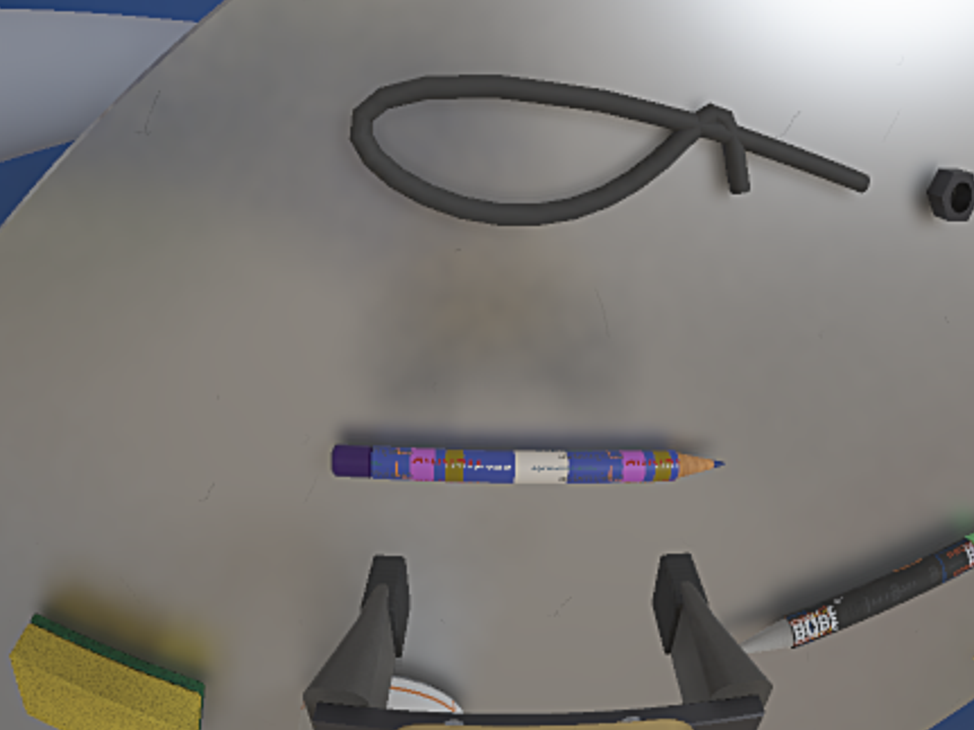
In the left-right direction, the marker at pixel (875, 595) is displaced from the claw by 0.155 m to the right.
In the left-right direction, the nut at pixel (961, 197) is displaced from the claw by 0.143 m to the right.
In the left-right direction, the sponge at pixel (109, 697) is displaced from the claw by 0.179 m to the left.
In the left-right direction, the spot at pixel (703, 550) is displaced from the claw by 0.067 m to the right.
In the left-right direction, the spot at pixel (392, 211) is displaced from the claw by 0.038 m to the left.
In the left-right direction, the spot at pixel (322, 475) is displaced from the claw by 0.067 m to the left.
